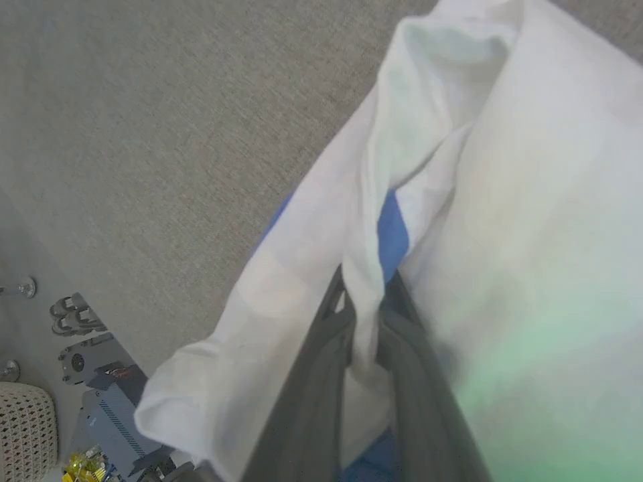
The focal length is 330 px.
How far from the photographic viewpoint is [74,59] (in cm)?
17.5

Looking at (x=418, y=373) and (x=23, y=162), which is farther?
(x=23, y=162)

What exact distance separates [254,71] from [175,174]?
5.5 centimetres

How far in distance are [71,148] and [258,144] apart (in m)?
0.112

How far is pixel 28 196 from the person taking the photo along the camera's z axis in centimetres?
19.5

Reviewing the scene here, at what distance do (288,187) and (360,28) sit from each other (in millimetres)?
64

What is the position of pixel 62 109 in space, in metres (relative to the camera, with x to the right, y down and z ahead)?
(-0.134, -0.068, 0.179)

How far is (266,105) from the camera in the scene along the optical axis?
0.132m

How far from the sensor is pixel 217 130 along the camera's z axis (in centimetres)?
14.1

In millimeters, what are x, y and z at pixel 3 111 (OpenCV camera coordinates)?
(-186, -76, 202)

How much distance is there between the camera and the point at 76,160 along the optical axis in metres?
0.177

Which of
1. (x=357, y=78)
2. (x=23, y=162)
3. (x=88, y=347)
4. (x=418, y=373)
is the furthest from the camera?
(x=88, y=347)

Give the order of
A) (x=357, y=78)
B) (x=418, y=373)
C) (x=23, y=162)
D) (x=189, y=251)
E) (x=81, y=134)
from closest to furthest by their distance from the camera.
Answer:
(x=418, y=373)
(x=357, y=78)
(x=189, y=251)
(x=81, y=134)
(x=23, y=162)

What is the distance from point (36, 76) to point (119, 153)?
0.082 meters

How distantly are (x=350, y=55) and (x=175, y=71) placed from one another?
0.080 metres

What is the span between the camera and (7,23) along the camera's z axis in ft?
0.661

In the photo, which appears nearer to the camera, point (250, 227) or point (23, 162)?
point (250, 227)

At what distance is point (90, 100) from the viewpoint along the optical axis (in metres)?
0.171

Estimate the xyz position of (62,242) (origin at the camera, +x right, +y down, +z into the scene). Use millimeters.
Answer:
(-136, 1, 184)

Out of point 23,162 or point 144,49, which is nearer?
point 144,49

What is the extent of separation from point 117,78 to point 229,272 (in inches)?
4.32

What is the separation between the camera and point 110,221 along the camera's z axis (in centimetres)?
16.9

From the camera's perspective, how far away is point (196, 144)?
146mm
